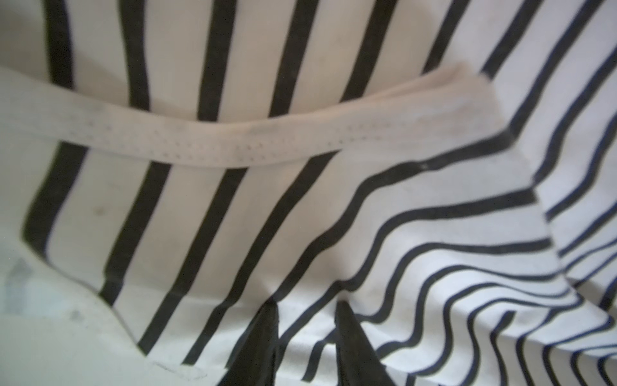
deeper of the point at column 261, row 260 and the point at column 412, row 329 = The point at column 412, row 329.
more distant of the point at column 381, row 68 / the point at column 539, row 358 = The point at column 539, row 358.
sensor-to-point at column 295, row 48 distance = 6.2 cm.
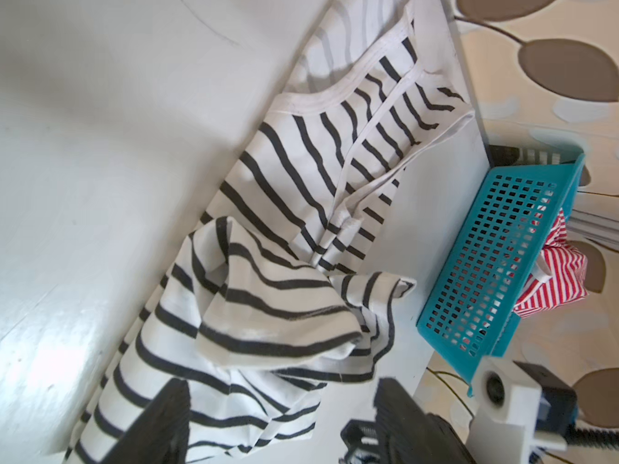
deeper of the point at column 37, row 138 and the point at column 405, row 143 = The point at column 405, row 143.
more distant of the point at column 169, row 149 / the point at column 258, row 229 = The point at column 258, row 229.
sensor-to-point at column 90, row 337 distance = 14.4 cm.
